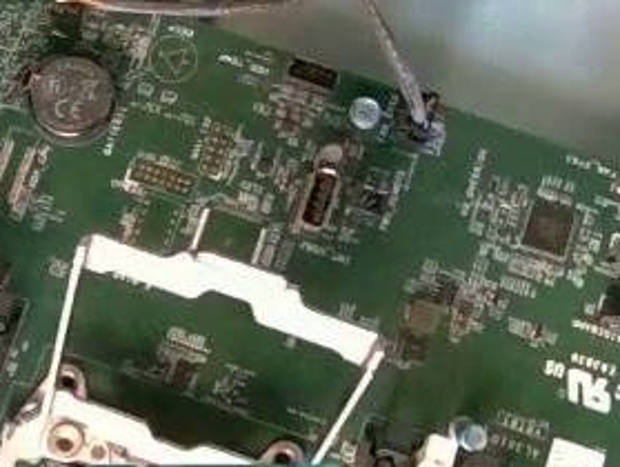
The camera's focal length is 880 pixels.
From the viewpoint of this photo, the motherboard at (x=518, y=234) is 0.229 m away.
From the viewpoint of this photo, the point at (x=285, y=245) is 0.219 m away.
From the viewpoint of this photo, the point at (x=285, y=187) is 0.221 m away.
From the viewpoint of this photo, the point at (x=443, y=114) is 0.229 m away.
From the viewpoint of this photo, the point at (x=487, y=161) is 0.229 m away.
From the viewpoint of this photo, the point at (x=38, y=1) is 0.216 m away.
